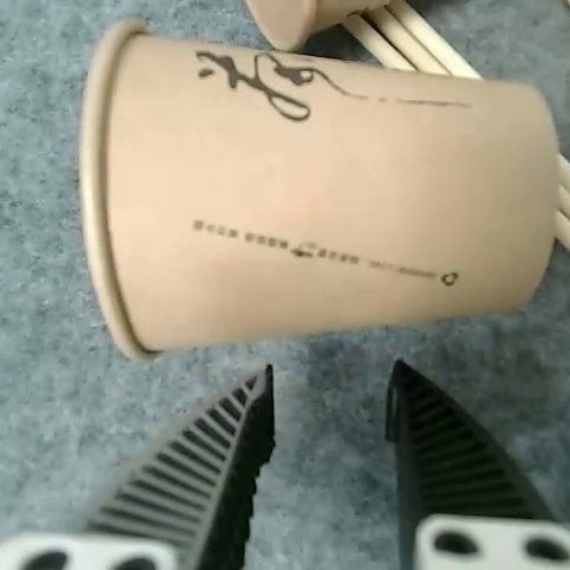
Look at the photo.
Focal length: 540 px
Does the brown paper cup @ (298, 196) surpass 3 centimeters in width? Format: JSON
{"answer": true}
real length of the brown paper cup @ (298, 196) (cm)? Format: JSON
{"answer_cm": 8.3}
